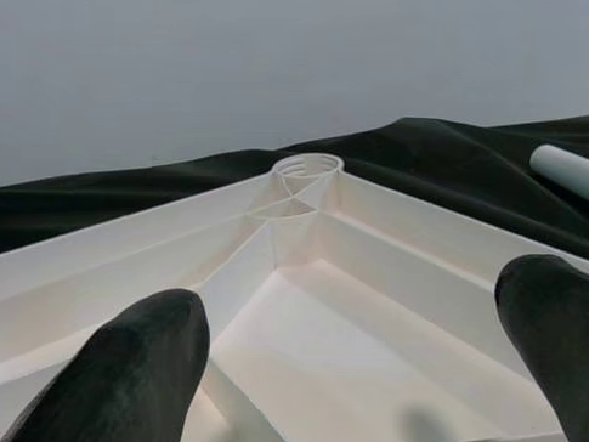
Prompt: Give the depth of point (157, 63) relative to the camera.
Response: 57.2 cm

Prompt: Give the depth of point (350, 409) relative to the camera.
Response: 21.6 cm

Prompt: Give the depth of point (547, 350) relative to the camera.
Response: 8.4 cm

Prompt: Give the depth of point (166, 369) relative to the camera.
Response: 8.0 cm

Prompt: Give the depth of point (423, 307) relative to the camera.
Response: 26.5 cm

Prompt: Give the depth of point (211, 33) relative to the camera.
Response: 57.0 cm

